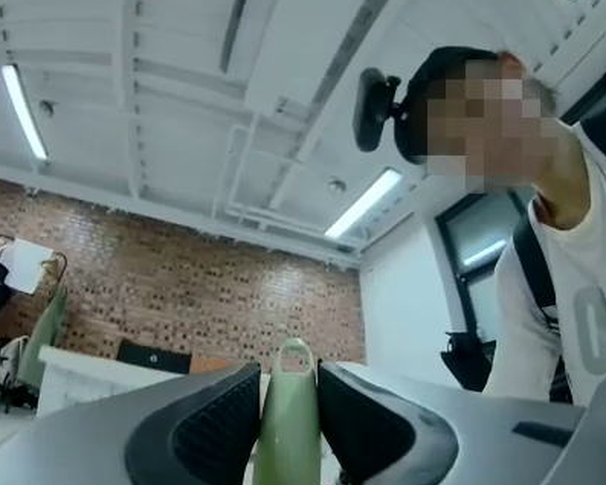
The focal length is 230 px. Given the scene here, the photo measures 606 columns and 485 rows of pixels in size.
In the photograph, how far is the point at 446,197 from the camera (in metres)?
2.58

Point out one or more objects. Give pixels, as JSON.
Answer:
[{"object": "brush", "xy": [286, 468]}]

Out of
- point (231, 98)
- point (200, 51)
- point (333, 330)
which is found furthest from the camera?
point (333, 330)

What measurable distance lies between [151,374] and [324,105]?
6.968 ft

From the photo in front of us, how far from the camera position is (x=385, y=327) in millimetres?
2876

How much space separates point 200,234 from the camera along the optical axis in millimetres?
2843

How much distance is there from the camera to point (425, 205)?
271.8 centimetres

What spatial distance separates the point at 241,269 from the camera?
2862mm

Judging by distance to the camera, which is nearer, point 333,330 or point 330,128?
point 330,128

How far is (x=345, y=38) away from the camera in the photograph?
1471 millimetres

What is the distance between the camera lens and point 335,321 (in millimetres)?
3076

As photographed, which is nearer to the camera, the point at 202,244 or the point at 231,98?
the point at 231,98

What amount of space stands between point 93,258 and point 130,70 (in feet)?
6.63

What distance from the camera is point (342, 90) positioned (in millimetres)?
1707

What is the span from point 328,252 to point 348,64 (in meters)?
2.50

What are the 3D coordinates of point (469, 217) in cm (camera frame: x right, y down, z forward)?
(205.5, -31.7, 255.1)

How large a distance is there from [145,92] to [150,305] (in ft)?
7.22

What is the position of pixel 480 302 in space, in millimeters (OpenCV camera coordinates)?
(1890, 625, 2114)
